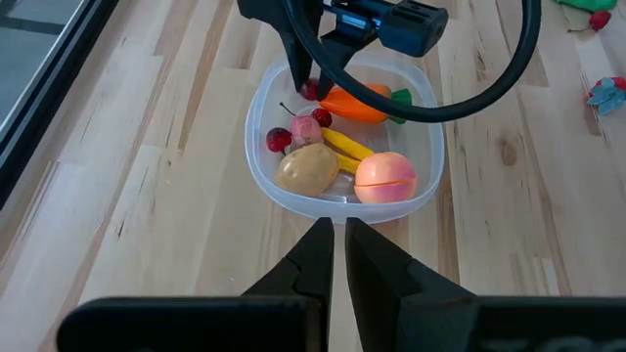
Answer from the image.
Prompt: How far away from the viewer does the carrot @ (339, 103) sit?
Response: approx. 309 millimetres

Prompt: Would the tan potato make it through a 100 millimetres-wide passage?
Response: yes

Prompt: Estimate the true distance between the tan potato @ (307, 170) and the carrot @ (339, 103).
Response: approx. 83 millimetres

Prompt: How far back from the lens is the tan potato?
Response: approx. 272 millimetres

